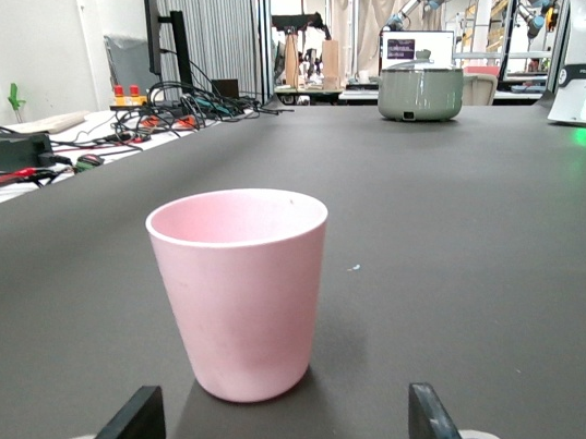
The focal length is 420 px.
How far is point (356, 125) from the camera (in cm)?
115.3
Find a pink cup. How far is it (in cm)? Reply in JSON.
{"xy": [238, 252], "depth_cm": 15.0}
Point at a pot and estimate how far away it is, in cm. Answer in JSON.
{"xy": [417, 90], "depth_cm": 116.3}
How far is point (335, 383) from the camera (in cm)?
20.3
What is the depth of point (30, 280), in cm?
30.7
